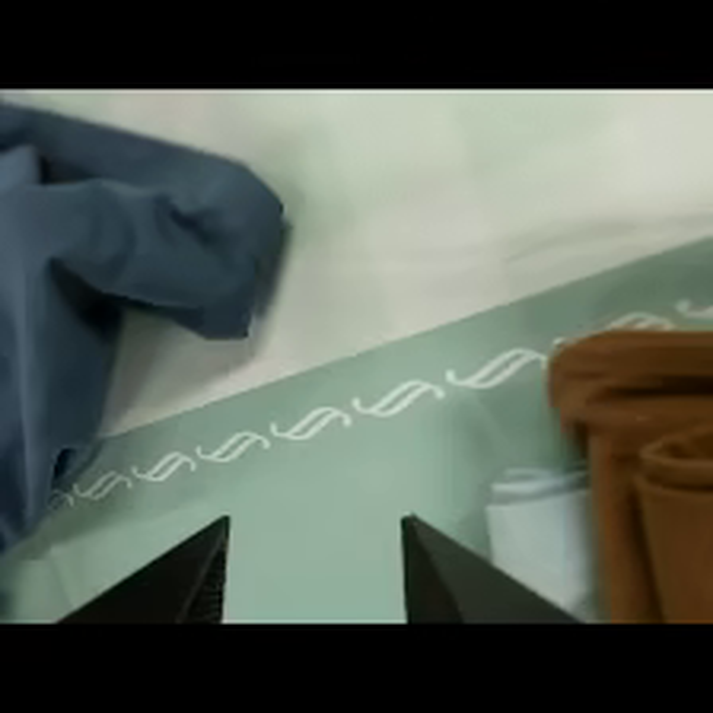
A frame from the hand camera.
[request] Estimate depth: the spot at pixel column 475, row 549.
[reply] 0.252 m.
[request] From this vantage point, how far off is the spot at pixel column 485, row 246?
[reply] 0.237 m.
[request] Tell me the distance between the spot at pixel column 354, row 138 and the spot at pixel column 517, row 593.
[reply] 0.169 m.
[request] In three-dimensional space, how far apart are the spot at pixel column 485, row 246 and the spot at pixel column 475, row 549?
[reply] 0.102 m.
[request] which is deeper the spot at pixel column 221, row 249 or the spot at pixel column 615, row 533
[reply] The spot at pixel column 221, row 249.
